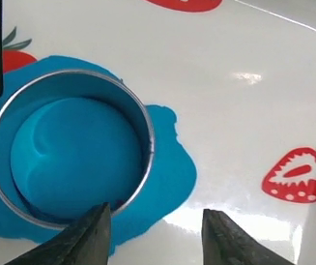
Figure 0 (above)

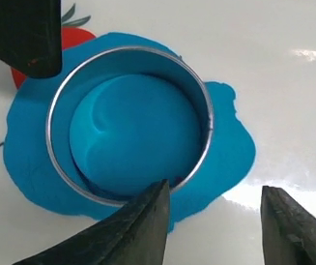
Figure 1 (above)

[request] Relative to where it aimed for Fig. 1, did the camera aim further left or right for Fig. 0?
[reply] Right.
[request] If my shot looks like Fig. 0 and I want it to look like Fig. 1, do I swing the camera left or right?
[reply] Left.
